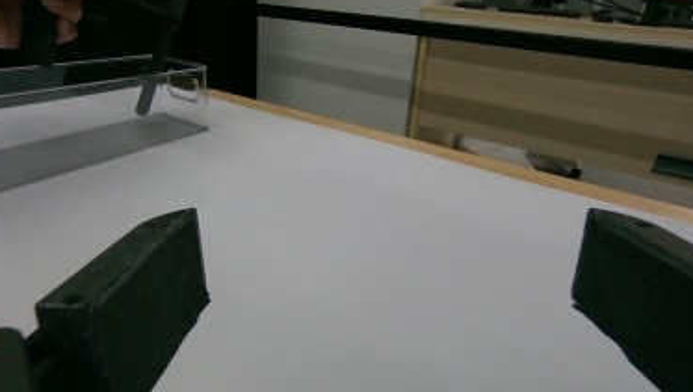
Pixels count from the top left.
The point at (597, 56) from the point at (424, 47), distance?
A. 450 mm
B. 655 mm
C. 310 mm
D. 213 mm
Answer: B
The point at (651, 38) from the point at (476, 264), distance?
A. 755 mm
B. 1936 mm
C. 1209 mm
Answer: C
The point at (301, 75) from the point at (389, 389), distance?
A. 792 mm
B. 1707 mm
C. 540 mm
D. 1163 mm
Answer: B
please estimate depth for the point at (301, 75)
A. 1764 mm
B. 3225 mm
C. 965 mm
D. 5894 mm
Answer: A
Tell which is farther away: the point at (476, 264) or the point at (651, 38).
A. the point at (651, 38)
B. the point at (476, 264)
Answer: A
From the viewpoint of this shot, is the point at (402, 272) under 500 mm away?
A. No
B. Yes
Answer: B
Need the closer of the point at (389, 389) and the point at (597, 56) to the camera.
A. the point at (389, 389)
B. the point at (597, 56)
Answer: A
